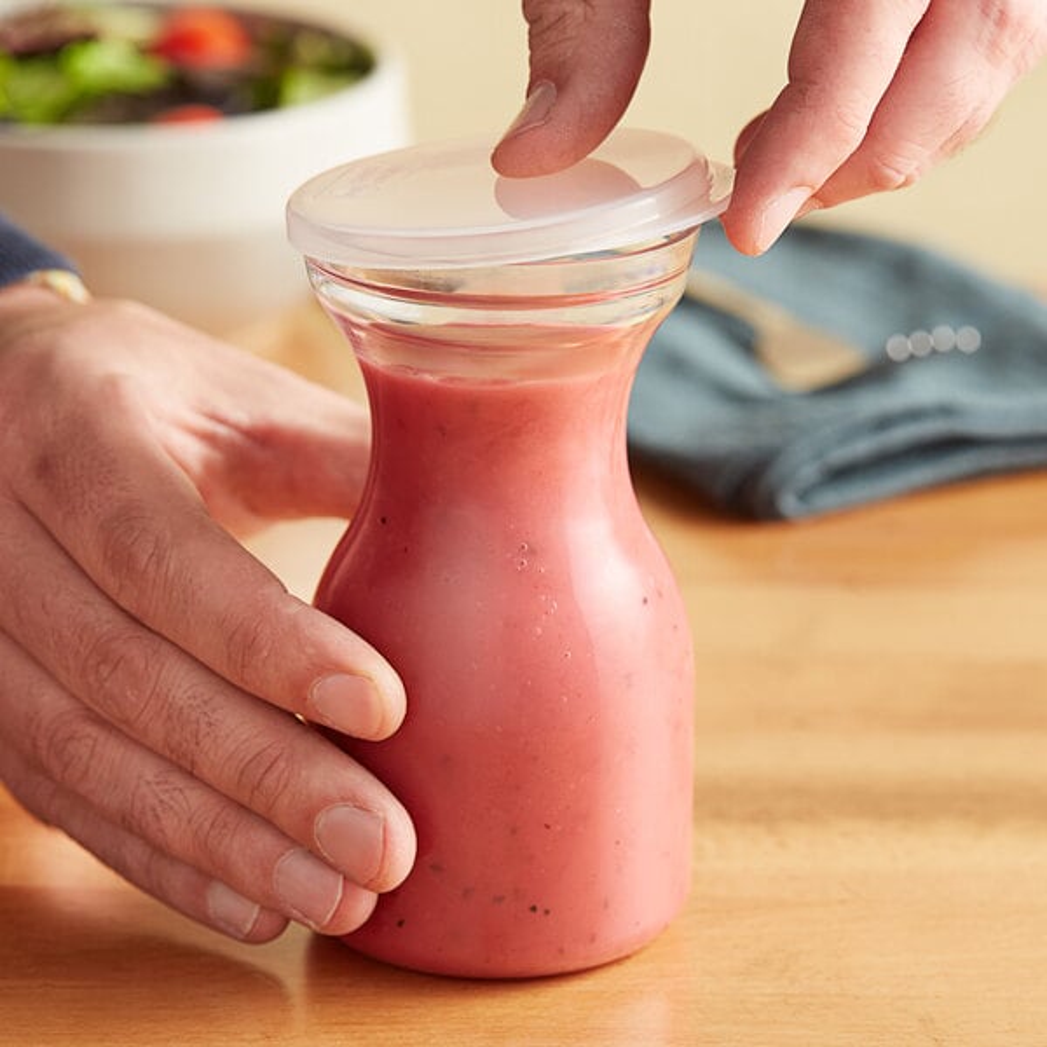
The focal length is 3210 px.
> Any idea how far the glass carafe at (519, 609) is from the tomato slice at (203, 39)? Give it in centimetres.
52.2 centimetres
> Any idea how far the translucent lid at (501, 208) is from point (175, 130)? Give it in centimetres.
42.2 centimetres
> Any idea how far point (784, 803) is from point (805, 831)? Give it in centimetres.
1.7 centimetres
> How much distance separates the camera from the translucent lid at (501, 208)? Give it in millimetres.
612 millimetres
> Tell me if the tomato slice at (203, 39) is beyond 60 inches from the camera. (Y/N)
N
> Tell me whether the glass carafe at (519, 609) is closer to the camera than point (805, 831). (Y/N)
Y
